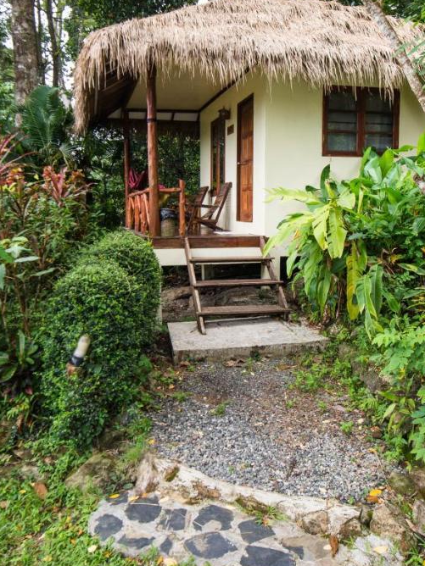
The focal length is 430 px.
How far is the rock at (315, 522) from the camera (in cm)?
205.7
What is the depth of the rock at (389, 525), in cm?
201.8
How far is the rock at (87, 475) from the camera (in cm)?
248.4
